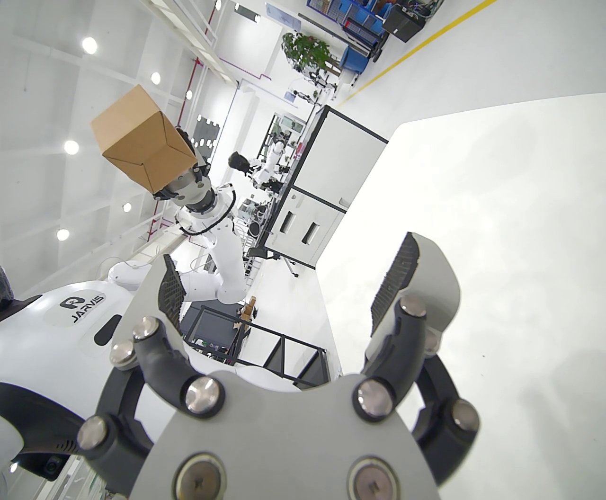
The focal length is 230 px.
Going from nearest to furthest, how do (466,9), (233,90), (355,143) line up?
(355,143)
(466,9)
(233,90)

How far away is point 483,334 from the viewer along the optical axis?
0.882 feet

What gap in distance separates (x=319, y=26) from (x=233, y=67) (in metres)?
2.32

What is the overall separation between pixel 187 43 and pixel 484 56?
5.26 m

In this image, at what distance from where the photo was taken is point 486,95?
51.60 inches

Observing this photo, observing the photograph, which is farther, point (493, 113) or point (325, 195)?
point (325, 195)

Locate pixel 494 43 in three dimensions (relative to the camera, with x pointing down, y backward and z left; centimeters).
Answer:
(-136.3, -139.7, -138.5)

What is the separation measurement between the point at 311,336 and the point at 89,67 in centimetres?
455.4

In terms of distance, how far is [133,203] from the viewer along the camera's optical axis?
5.04 meters

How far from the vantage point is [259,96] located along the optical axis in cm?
565.0

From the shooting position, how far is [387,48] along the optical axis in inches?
149.07

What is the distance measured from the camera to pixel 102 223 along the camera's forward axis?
434.2cm

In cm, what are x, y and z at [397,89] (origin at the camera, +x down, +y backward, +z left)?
(-187.0, -271.9, -126.7)

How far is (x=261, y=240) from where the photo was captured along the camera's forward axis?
1.19 m

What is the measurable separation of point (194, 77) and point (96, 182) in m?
3.57

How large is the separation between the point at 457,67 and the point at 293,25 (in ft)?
13.98

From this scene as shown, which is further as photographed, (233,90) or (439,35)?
(233,90)

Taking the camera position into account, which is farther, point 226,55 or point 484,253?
point 226,55

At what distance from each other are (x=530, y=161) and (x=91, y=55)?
15.291ft

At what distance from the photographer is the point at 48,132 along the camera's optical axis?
2740 millimetres

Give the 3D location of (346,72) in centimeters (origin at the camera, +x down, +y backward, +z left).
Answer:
(-377.5, -497.7, -114.1)

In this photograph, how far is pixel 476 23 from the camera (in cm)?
166.4

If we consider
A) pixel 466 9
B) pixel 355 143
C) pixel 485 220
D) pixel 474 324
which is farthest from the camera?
pixel 466 9
